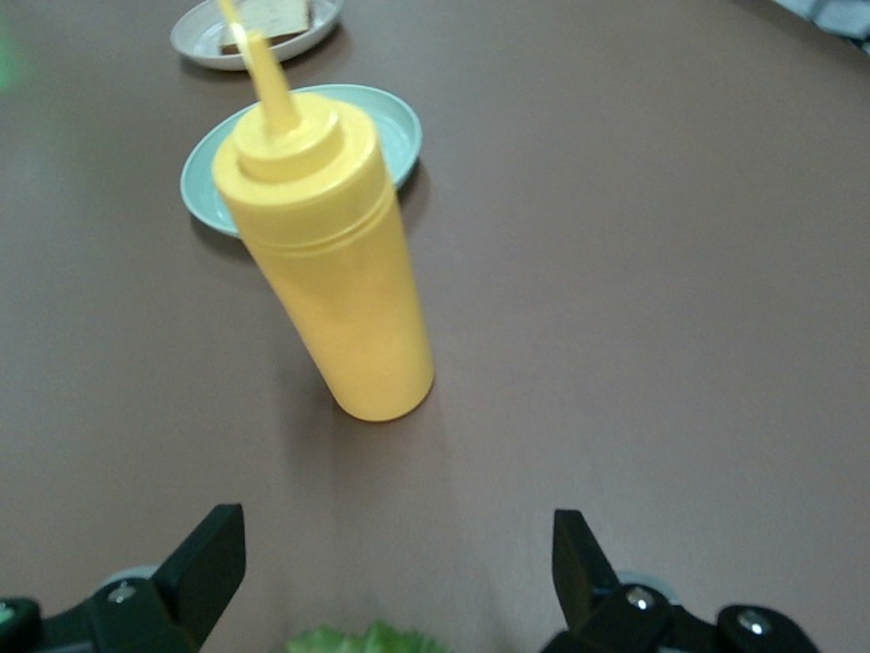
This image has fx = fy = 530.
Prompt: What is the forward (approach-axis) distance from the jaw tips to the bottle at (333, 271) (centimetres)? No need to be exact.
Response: 4

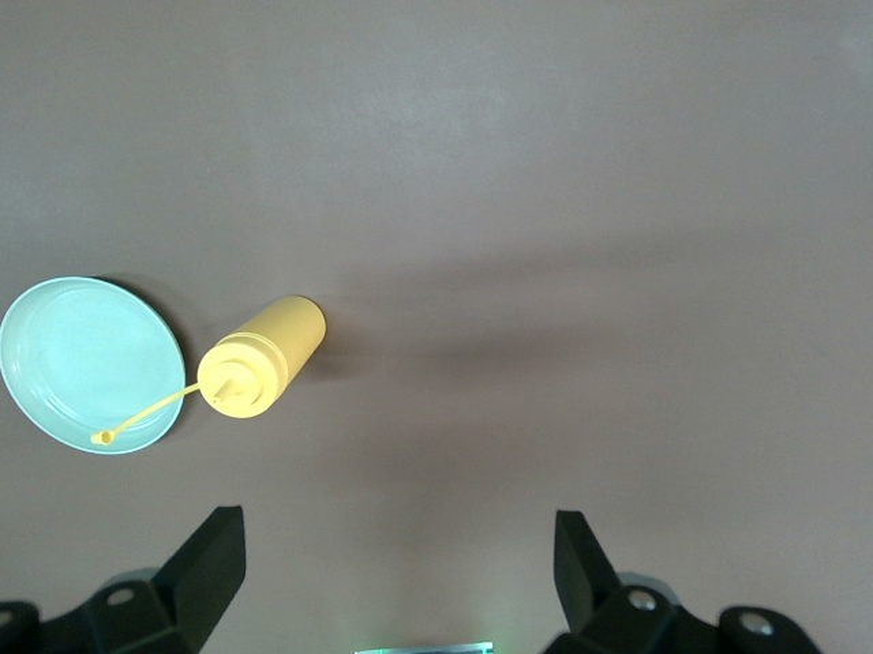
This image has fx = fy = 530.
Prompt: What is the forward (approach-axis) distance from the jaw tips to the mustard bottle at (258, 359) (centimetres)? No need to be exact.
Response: 24

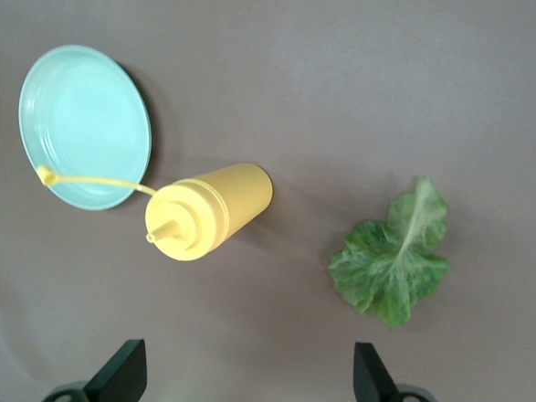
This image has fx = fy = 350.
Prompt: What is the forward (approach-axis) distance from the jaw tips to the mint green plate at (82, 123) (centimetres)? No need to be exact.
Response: 32

